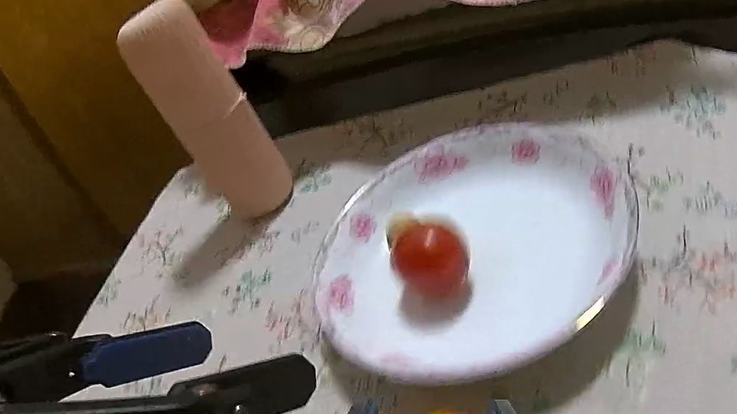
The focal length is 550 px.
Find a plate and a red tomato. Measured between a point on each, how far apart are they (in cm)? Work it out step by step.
Plate: at (544, 212), depth ≈ 31.7 cm
Red tomato: at (430, 255), depth ≈ 27.4 cm
Difference across the image ≈ 7.3 cm
Depth difference = 31.7 - 27.4 = 4.3 cm
Total distance = √(difference across the image² + depth difference²) = √(7.3² + 4.3²) = 8.5 cm
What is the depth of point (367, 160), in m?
0.436
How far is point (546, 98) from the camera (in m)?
0.392
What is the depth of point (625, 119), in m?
0.357
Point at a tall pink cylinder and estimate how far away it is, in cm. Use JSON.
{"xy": [166, 50], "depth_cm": 31.7}
